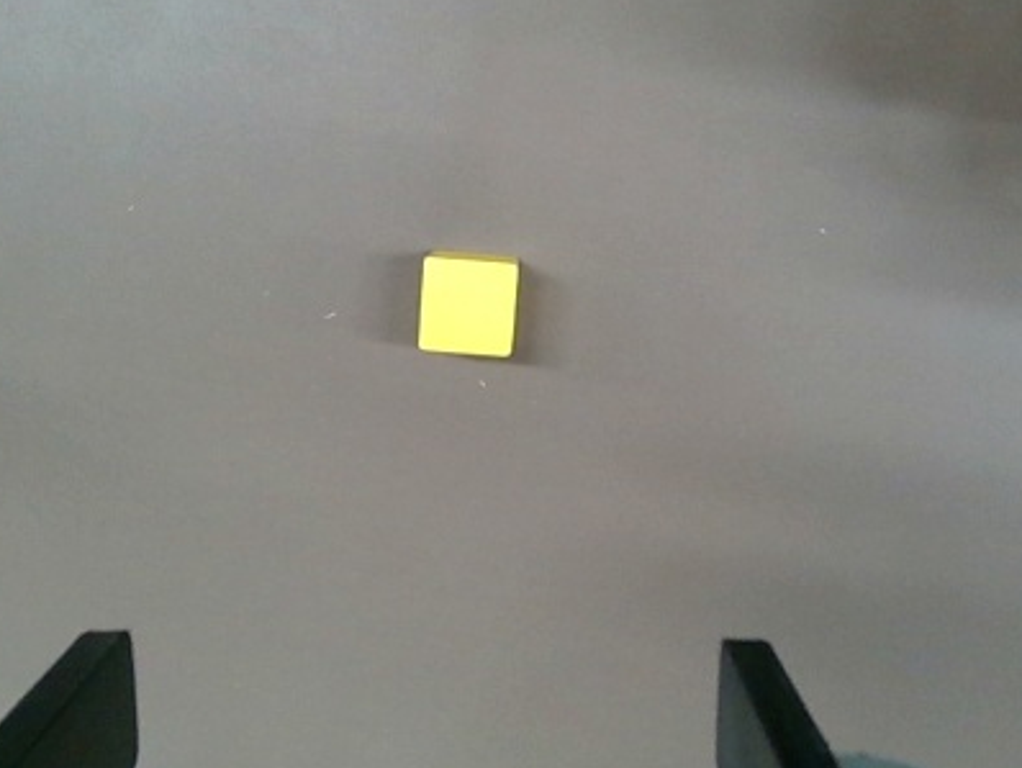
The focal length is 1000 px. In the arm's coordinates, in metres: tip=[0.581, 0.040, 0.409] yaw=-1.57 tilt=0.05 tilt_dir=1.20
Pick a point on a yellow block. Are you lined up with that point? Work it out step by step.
Yellow block: at (468, 306)
Going straight down, the gripper lands at: (506, 347)
Gap right in the picture ≈ -0.019 m
Gap up in the picture ≈ 0.021 m
Picture right, in the arm's axes = (cos(yaw), sin(yaw)) = (cos(-1.57), sin(-1.57)) = (0.001, -1.000)
Picture up, in the arm's axes = (-sin(yaw), cos(yaw)) = (1.000, 0.001)
Move = gap right × picture right + gap up × picture up = -0.019 × (0.001, -1.000) + 0.021 × (1.000, 0.001) = (0.021, 0.019) m
Goal = tip + move = (0.581, 0.040) + (0.021, 0.019) = (0.602, 0.059) m
Distance to move = √(0.021² + 0.019²) = 0.028 m
Lined up (within 0.02 m)? 0.028 ≥ 0.02, so no
